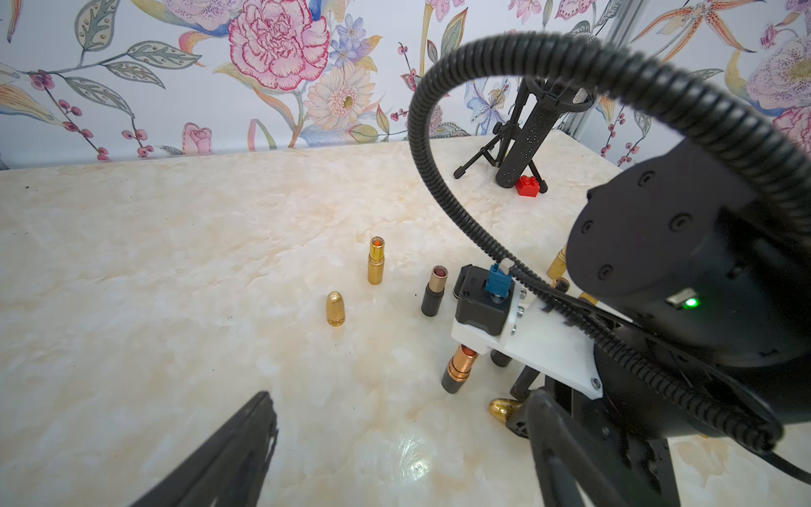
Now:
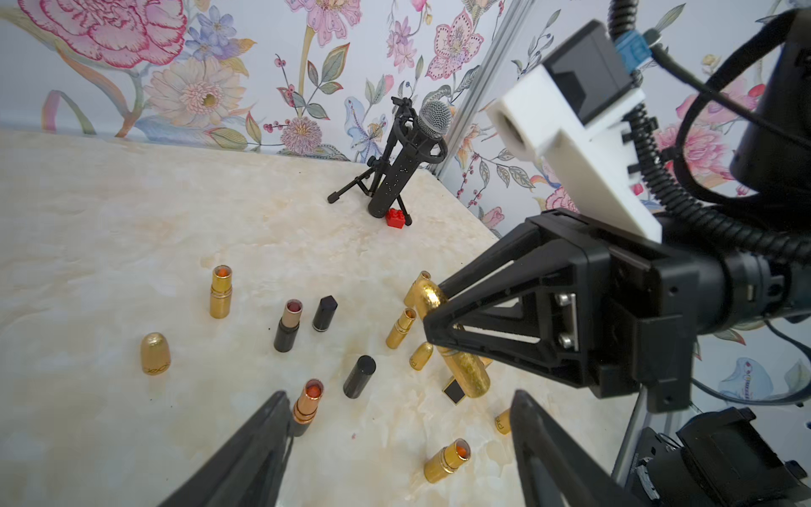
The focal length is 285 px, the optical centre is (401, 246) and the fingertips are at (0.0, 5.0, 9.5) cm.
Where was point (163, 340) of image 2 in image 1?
[340, 298]
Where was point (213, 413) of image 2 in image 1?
[381, 362]
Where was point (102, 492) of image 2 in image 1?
[314, 407]
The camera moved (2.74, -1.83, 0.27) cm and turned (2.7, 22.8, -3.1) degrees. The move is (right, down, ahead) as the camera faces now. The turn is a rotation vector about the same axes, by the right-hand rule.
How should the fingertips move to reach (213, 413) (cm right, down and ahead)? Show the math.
Same point in image 1: (381, 362)
Lens distortion: small
With the camera's turn undone = (381, 362) rotated by (-2.7, -22.8, 3.1) degrees = (247, 389)
Shift in x = 247 − 213 = 34 px
Pixels from centre = 247 − 401 = -154 px
Depth = (focal length × move right − pixels from centre × move ahead) ÷ shift = (285 × 2.74 − (-154) × 0.27) ÷ 34 = (780.9 − (-41.58)) ÷ 34 = 822.48 ÷ 34 = 24.2 cm
Right of the camera ≈ -16.0 cm
Down from the camera ≈ 13.3 cm
Offset = (right, down, depth) − fingertips = (-16.0, 13.3, 24.2) − (0.0, 5.0, 9.5) = (-16.0, 8.3, 14.7) cm
Is that point where the fingertips would close? no
